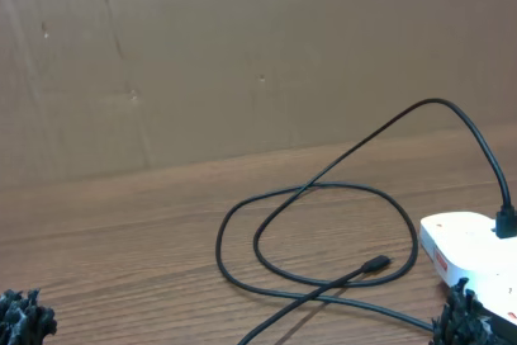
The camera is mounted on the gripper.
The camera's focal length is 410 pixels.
sideways alignment to the connector located at column 507, row 218 (centimetres; use signs: + is right) ... +18.3
